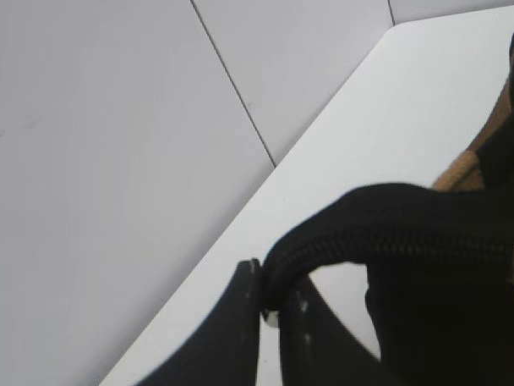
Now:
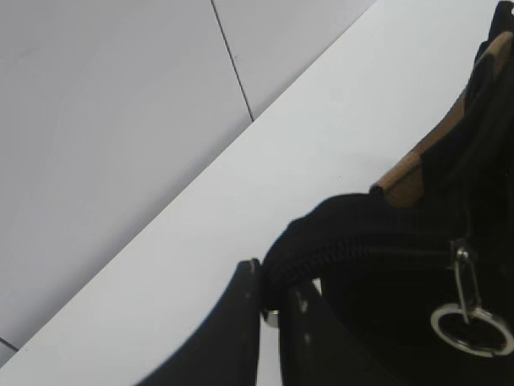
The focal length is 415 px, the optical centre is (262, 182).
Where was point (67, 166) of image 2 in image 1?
[76, 235]
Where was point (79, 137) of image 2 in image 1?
[87, 202]
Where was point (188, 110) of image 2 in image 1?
[204, 162]
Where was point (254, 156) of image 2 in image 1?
[280, 200]
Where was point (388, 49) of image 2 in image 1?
[407, 73]
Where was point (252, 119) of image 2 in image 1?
[274, 165]
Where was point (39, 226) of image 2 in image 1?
[50, 306]
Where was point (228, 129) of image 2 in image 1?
[250, 178]
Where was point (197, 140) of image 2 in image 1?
[217, 193]
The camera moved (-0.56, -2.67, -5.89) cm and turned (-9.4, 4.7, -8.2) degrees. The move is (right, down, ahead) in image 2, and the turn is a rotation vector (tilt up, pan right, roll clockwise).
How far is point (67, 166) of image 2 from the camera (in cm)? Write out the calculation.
Match in image 1: (76, 235)
Lens distortion: small
With the camera's turn undone = (76, 235) rotated by (9.4, -4.7, 8.2) degrees = (33, 137)
Shift in x = 33 - 67 = -34 px
Pixels from centre = 33 - 262 = -229 px
Depth = (focal length × move right - pixels from centre × move ahead) / shift = (415 × (-0.56) - (-229) × (-5.89)) / (-34) = (-232.4 - 1348.81) / (-34) = -1581.21 / (-34) = 46.5 cm
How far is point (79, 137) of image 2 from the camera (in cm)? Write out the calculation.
Match in image 1: (87, 202)
Lens distortion: small
With the camera's turn undone = (87, 202) rotated by (9.4, -4.7, 8.2) degrees = (47, 104)
Shift in y = 104 - 137 = -33 px
Pixels from centre = 104 - 182 = -78 px
Depth = (focal length × move down - pixels from centre × move ahead) / shift = (415 × (-2.67) - (-78) × (-5.89)) / (-33) = (-1108.05 - 459.42) / (-33) = -1567.47 / (-33) = 47.5 cm
